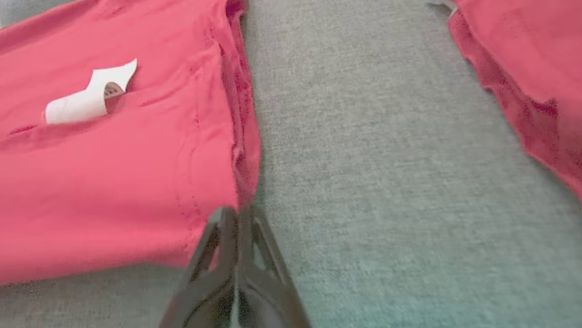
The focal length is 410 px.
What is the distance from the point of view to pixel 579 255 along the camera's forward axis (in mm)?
119

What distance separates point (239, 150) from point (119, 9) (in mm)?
174

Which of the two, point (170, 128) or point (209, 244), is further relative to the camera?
point (170, 128)

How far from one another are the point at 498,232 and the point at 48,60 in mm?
226

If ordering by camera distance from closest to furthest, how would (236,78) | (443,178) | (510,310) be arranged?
(510,310) → (443,178) → (236,78)

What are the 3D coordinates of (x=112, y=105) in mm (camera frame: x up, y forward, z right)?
(25, 168, -76)

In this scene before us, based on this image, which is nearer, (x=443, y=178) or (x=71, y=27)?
(x=443, y=178)

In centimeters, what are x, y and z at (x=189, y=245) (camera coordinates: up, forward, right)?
(-2.3, 11.1, -2.8)

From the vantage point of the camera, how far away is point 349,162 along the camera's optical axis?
14.7 centimetres

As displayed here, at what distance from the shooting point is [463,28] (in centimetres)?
18.2

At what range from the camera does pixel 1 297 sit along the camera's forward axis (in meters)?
0.124

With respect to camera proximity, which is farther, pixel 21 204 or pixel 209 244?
pixel 21 204

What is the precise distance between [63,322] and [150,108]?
84 mm

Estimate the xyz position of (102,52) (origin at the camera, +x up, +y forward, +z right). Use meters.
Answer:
(0.060, 0.210, -0.100)

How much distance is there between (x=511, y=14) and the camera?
0.162m

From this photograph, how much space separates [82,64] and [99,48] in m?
0.016

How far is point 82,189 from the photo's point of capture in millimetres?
127

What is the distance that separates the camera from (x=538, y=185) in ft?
0.440

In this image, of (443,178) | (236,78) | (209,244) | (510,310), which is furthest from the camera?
(236,78)

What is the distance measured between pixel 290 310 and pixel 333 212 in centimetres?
6.5

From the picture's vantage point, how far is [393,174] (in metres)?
0.142

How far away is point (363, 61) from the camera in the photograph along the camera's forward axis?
0.603 ft

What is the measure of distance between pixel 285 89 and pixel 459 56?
71 millimetres
